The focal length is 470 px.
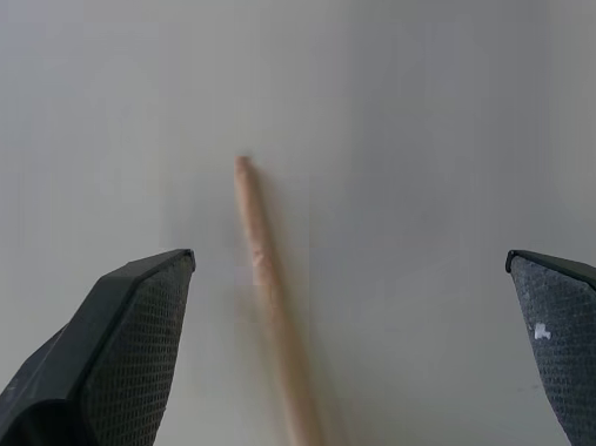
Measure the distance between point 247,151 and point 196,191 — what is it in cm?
1.7

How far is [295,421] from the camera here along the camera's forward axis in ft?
0.368

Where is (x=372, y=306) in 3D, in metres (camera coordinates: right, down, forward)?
(0.019, 0.021, 0.117)

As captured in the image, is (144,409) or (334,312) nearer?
(144,409)

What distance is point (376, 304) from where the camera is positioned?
11.7 cm

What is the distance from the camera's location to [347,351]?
0.115 m

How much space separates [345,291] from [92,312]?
0.214 ft

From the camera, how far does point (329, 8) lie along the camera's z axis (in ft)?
0.420

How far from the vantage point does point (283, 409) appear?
112 millimetres

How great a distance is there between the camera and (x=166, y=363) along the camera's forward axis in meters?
0.083

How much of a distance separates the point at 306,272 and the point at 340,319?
1.5 centimetres

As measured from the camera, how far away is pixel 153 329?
0.254ft

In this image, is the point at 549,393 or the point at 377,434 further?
the point at 377,434

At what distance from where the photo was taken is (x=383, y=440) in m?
0.113

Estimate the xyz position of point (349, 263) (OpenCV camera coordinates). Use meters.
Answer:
(0.013, 0.010, 0.118)

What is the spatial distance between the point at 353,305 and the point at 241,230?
3.4 centimetres

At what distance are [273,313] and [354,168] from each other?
0.043m

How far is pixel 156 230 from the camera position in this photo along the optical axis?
11.7cm

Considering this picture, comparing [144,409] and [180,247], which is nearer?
[144,409]

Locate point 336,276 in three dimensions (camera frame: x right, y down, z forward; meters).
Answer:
(0.010, 0.014, 0.118)

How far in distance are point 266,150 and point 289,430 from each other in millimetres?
70
